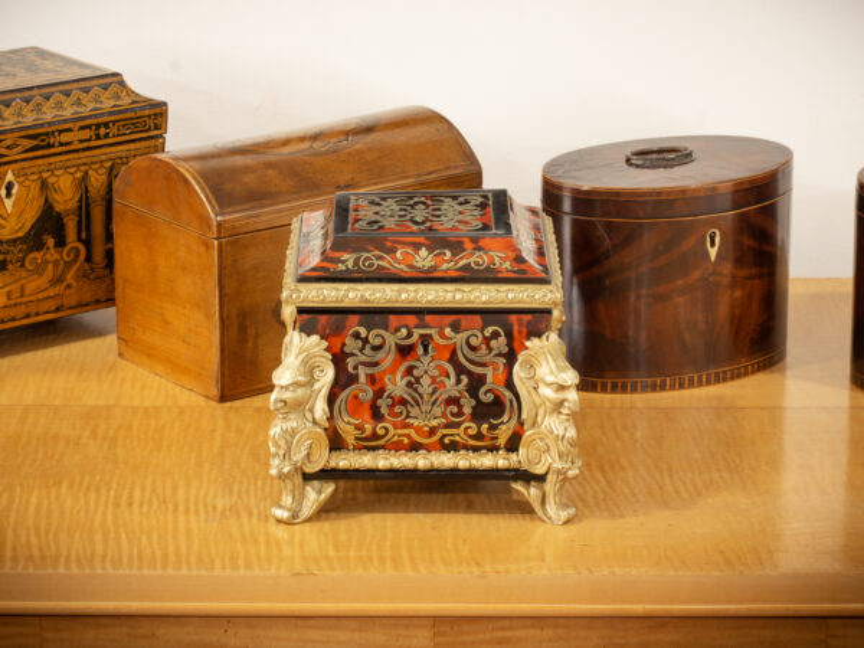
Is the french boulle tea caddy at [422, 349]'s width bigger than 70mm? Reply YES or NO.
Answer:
YES
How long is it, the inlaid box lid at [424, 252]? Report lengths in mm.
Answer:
approximately 124mm
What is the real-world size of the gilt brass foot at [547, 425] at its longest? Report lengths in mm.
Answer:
approximately 86mm
